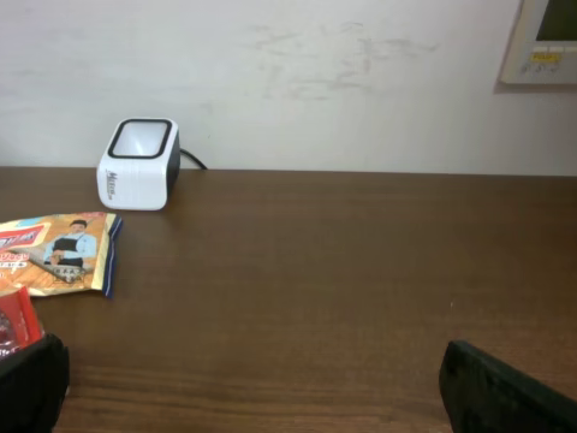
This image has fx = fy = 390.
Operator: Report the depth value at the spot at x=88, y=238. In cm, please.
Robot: ~37.7 centimetres.
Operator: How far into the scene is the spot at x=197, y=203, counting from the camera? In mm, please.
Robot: ~521 millimetres.
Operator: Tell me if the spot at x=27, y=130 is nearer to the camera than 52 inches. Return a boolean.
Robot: True
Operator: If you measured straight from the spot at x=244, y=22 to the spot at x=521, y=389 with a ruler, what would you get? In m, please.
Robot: ~0.550 metres.
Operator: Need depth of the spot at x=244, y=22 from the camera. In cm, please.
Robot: ~52.5 centimetres.
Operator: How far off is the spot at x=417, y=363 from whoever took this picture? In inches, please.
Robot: ~12.3 inches.
